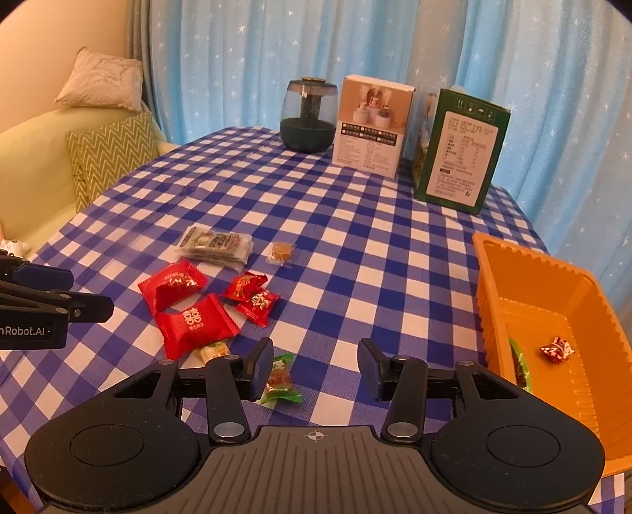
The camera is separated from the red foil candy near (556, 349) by 0.23 m.
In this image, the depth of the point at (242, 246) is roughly 0.31 m.
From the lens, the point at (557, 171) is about 0.56 m away.
